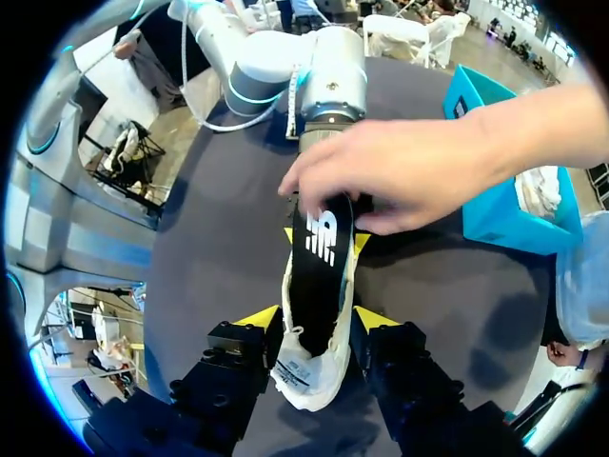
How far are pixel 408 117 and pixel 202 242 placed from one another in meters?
0.514

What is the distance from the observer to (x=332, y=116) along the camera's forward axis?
23.1cm

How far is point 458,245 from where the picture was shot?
286mm

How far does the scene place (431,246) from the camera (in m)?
0.293

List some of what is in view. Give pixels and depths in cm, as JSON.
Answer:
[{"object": "black insole", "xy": [320, 252], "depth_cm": 19.8}]

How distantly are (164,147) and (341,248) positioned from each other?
95.17 inches

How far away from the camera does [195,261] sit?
13.19 inches

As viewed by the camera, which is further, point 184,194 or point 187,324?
point 184,194

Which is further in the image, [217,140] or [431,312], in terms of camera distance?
[217,140]

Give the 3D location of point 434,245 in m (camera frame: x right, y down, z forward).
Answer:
(0.193, 0.018, 0.292)

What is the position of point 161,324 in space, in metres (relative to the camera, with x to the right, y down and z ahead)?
(-0.348, 0.200, 0.309)

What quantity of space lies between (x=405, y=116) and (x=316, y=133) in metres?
0.315

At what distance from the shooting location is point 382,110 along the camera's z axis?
1.232 feet

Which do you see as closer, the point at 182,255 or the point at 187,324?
the point at 187,324

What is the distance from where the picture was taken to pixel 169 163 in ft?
4.842

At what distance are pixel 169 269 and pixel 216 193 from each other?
0.195m

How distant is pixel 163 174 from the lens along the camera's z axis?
1453 millimetres

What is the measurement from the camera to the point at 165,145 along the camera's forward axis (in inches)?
62.15
